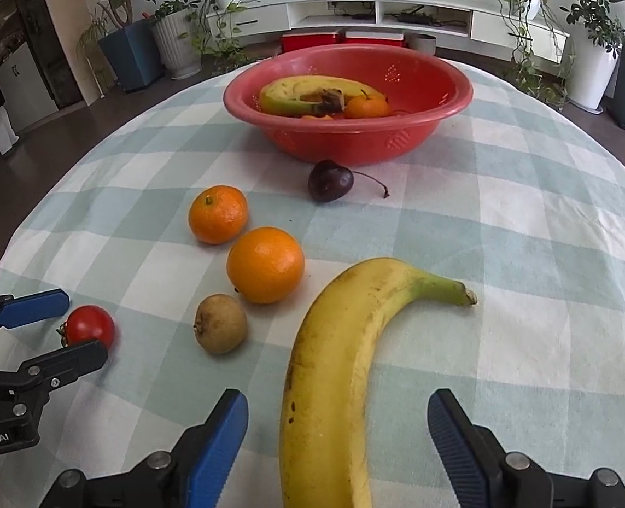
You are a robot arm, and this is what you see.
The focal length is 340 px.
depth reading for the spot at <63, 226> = 25.7 cm
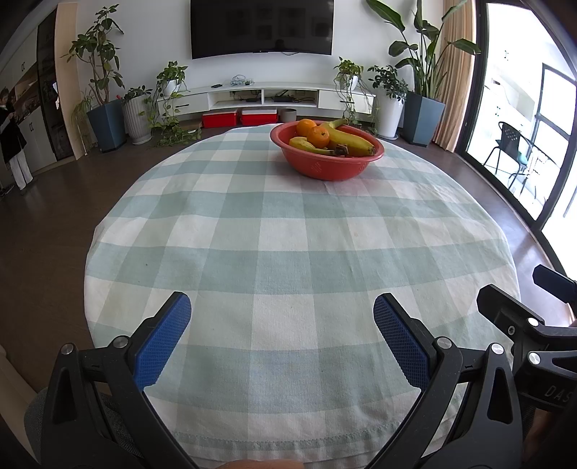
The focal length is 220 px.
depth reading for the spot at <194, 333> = 17.5 cm
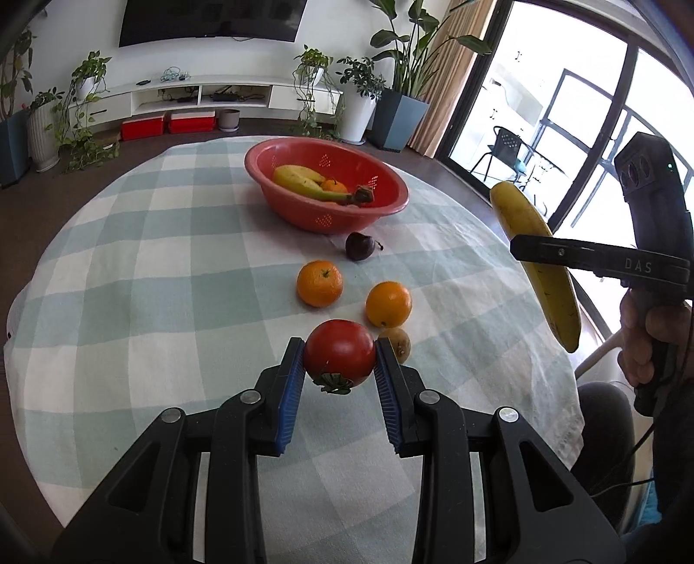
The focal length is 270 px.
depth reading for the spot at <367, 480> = 14.2 cm
